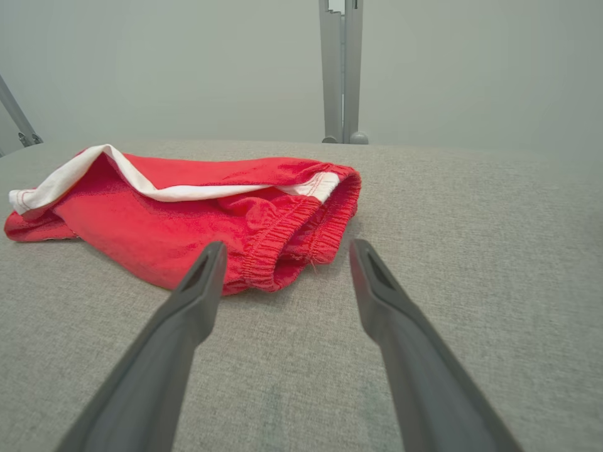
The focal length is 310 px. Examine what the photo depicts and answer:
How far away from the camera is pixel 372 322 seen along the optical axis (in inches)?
3.51

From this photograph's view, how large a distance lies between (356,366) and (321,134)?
1.863 ft

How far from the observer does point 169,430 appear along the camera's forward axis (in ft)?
0.204

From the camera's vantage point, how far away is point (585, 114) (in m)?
0.517

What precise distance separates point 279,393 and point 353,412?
0.126ft

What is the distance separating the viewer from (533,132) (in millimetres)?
558

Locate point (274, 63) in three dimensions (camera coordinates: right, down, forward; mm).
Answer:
(-51, -312, 587)

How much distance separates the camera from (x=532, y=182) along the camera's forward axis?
279 millimetres

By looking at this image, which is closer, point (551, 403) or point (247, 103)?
point (551, 403)

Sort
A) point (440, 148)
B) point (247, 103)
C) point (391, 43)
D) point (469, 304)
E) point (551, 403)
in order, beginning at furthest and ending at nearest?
point (247, 103), point (391, 43), point (440, 148), point (469, 304), point (551, 403)

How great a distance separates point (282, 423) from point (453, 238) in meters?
0.168

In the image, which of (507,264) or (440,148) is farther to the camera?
(440,148)

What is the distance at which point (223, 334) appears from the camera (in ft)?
0.613

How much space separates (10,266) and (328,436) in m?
0.291

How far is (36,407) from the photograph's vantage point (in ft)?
0.517

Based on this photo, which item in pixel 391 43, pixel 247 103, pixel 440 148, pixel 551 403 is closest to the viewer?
pixel 551 403

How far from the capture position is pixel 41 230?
0.847 feet

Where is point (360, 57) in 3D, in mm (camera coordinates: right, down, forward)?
(106, -300, 554)

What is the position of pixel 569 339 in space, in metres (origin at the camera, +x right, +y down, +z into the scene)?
(0.144, 0.061, 0.170)

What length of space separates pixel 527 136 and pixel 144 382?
2.268 ft

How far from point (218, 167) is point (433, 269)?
168 millimetres

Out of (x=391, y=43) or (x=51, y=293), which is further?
(x=391, y=43)

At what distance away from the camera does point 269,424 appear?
5.91 inches
